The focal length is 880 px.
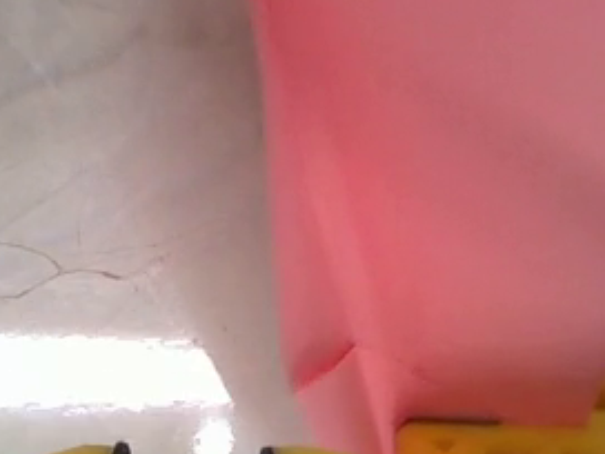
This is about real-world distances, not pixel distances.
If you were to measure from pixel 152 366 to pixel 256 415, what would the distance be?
0.028 meters

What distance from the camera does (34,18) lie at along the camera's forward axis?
0.146 m

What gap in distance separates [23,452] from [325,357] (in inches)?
2.60

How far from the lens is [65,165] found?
156 mm

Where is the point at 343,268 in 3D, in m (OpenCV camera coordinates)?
(0.008, 0.008, 0.182)

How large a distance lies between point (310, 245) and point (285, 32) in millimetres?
45

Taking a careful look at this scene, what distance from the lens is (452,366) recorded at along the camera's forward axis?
176 mm

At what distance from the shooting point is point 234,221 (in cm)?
17.6

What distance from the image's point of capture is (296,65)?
166mm

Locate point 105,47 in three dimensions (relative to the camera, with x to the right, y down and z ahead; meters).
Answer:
(-0.035, -0.032, 0.153)

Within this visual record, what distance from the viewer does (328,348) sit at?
7.58 inches

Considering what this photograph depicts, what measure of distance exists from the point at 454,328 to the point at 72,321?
0.073m

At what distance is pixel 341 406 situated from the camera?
19.8cm

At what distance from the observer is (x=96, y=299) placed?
0.167m

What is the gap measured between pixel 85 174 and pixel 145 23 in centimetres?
3.0

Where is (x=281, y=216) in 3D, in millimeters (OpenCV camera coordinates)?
(-5, -2, 179)

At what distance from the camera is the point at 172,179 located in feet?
0.547
